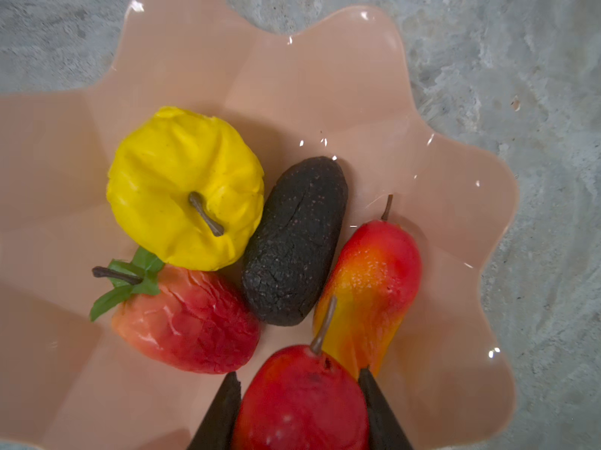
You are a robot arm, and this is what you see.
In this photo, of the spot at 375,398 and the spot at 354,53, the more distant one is the spot at 354,53.
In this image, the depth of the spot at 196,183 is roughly 114 millimetres.
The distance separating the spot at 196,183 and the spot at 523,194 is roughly 229 millimetres.
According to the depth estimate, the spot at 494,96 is 195 millimetres from the camera.
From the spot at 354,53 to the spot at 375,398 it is 151 millimetres.
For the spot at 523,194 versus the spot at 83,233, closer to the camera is the spot at 83,233.
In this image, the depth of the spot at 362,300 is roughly 123 millimetres.
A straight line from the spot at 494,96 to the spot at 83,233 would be 293 millimetres long.
